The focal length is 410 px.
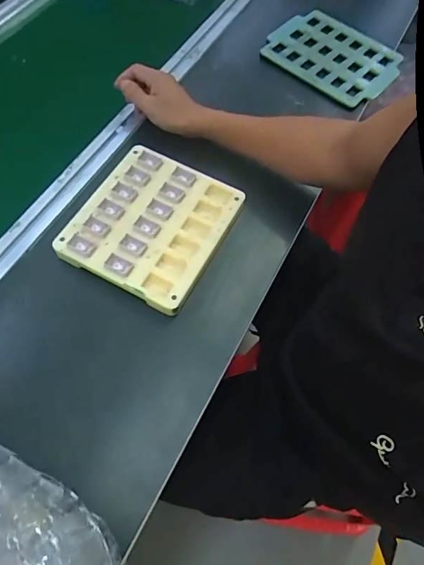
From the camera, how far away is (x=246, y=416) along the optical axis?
0.545 metres

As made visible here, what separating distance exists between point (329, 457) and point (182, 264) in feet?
0.979

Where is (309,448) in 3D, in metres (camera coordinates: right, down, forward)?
(0.121, 0.207, 0.509)

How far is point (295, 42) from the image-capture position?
742 mm

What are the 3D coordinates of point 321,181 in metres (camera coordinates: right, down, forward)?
(0.144, -0.134, 0.535)

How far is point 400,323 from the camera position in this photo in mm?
270

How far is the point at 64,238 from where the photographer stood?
51.2cm

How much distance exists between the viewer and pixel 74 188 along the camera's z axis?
0.579 m

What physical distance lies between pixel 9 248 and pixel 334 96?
0.573 meters

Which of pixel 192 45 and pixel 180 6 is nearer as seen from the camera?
pixel 192 45

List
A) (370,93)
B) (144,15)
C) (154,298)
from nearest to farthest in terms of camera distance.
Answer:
(154,298)
(370,93)
(144,15)

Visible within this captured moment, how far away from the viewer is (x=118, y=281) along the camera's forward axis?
49.5 cm

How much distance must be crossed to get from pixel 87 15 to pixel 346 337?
33.48 inches

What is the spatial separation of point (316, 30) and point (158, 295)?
24.63 inches

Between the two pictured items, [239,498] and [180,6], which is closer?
[239,498]

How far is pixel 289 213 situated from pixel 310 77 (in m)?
0.298

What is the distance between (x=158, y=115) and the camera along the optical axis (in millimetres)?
573

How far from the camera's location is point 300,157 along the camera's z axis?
1.709 feet

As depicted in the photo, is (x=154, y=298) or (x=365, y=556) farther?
(x=365, y=556)

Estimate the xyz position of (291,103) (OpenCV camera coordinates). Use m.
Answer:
(0.137, -0.308, 0.695)

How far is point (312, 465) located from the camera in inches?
19.86

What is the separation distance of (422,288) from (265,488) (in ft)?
1.189

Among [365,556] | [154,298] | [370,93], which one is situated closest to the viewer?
[154,298]
